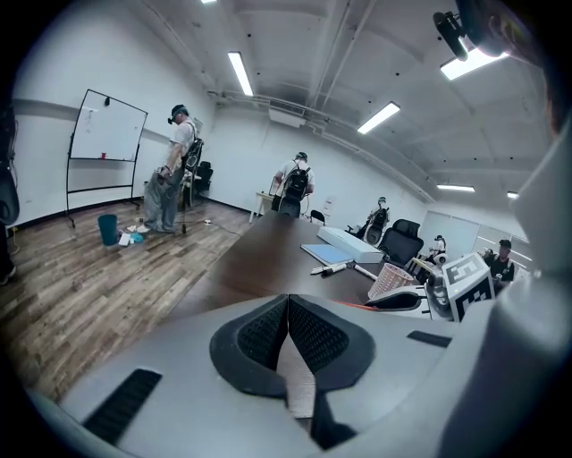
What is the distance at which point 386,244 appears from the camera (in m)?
1.373

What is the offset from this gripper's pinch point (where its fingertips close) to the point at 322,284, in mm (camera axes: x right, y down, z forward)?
(82, 86, 213)

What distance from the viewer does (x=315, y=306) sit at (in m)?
0.081

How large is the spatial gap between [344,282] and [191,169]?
6.072 feet

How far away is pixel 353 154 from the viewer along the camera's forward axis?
3.596 metres

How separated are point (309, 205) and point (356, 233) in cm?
159.7

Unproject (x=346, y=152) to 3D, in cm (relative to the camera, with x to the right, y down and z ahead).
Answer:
(181.0, -232.8, 359.5)

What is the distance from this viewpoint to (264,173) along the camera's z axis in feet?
12.416

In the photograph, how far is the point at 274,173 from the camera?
3786 mm

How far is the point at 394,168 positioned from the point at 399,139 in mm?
935

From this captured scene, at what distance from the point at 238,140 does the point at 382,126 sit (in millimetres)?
4165

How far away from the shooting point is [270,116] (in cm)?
315.8

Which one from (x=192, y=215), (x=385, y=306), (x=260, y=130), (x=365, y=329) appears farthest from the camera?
(x=260, y=130)

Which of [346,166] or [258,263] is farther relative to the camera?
[346,166]

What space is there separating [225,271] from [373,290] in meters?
0.371

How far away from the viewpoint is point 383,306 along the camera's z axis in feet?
0.610

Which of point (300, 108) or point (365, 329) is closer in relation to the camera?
point (365, 329)

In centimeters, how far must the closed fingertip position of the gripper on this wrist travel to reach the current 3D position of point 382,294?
20.1

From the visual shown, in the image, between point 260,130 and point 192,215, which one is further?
point 260,130

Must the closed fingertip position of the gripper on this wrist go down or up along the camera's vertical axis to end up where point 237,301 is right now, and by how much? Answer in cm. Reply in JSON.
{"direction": "down", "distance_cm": 6.2}

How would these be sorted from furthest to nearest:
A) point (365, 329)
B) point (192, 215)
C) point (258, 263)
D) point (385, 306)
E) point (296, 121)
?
point (296, 121) → point (192, 215) → point (258, 263) → point (385, 306) → point (365, 329)

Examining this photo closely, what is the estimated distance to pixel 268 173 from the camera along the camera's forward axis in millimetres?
3785

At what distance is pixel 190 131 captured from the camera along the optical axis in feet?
3.720

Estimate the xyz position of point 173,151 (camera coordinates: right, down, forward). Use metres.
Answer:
(-1.185, -0.813, 1.055)

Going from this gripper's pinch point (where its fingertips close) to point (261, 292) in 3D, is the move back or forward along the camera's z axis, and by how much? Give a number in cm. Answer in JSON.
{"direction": "forward", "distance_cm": 12.2}

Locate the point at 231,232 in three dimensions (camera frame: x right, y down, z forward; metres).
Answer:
(-1.015, 0.059, 2.396)

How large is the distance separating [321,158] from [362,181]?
1461 mm
